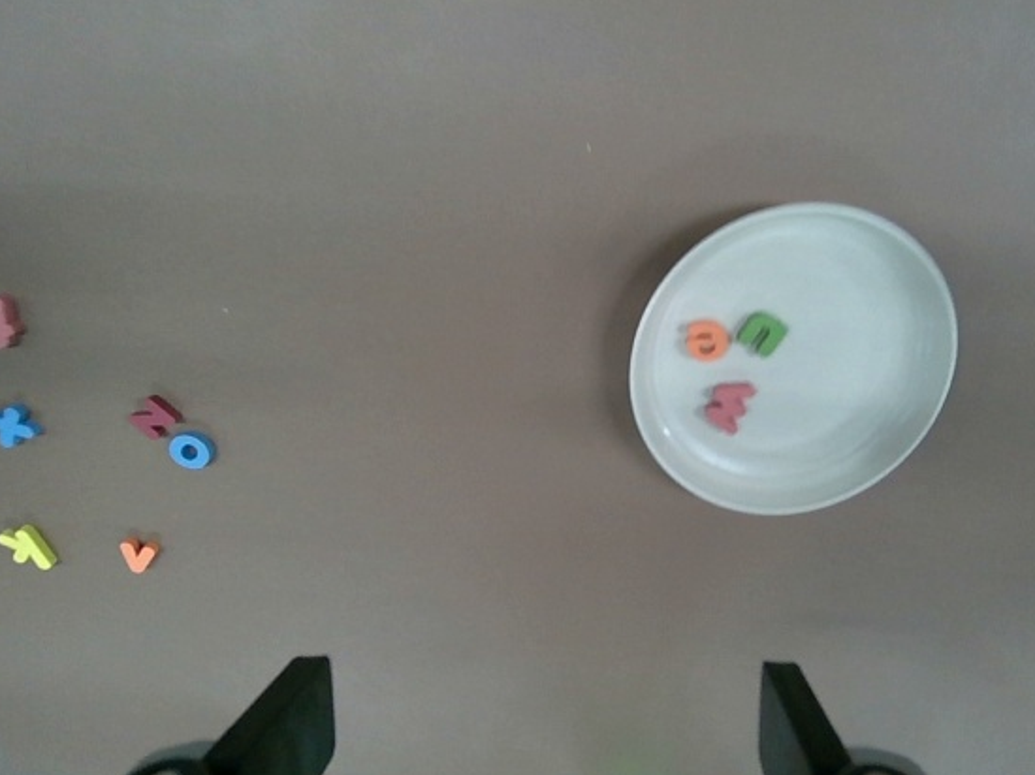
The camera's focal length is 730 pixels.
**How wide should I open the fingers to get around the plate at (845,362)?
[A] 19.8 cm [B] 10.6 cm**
A

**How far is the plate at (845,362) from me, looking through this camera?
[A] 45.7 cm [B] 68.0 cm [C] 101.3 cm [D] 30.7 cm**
A

